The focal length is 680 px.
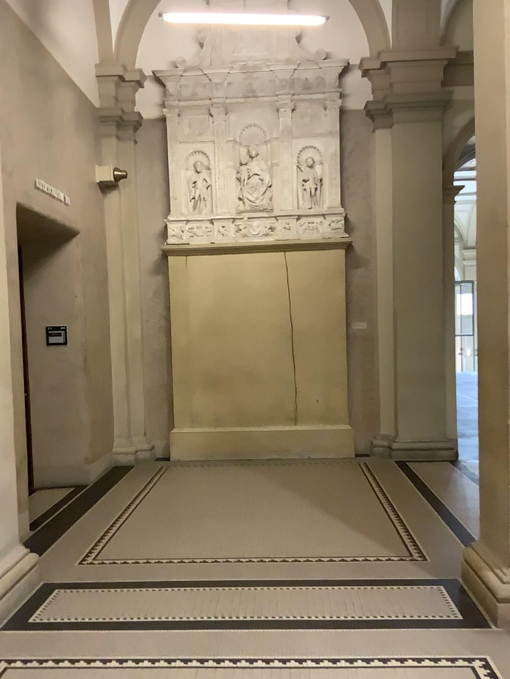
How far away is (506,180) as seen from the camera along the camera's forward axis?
3.63m

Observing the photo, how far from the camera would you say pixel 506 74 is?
143 inches

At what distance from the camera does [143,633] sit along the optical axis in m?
3.62

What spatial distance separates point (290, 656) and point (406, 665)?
550 millimetres

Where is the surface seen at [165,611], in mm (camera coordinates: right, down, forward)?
(-517, 1569, 3901)

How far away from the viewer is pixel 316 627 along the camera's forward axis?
3.65 meters

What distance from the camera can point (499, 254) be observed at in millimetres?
3699

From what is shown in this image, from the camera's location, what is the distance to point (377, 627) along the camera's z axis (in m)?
3.63

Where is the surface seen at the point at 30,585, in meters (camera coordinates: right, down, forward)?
(-1.39, 1.53, 4.18)

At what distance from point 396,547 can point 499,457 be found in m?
1.35

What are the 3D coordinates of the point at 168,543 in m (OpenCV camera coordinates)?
(-0.63, 1.49, 4.95)

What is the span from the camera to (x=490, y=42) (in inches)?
147

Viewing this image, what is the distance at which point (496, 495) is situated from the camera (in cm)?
379

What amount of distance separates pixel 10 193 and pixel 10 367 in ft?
3.57

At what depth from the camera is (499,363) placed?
12.3 ft
